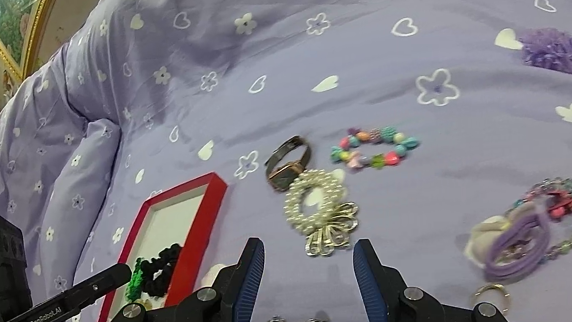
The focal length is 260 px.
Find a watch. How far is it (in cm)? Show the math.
Pixel: (281, 176)
Edge pixels: (269, 183), (306, 141)
Apparent span = sqrt((306 - 269)^2 + (183 - 141)^2) = 56 px
True span: about 6.1 cm
Distance from the camera = focal length * true span / apparent span = 260 * 6.1 / 56 = 28.3 cm
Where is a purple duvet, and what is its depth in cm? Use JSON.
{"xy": [324, 14], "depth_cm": 37.0}
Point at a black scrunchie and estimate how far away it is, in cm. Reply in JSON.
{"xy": [155, 287], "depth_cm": 25.8}
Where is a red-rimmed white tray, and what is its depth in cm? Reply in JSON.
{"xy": [181, 214], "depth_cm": 35.8}
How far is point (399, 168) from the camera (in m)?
0.20
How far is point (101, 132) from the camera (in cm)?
64.0
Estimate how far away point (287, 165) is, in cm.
25.6
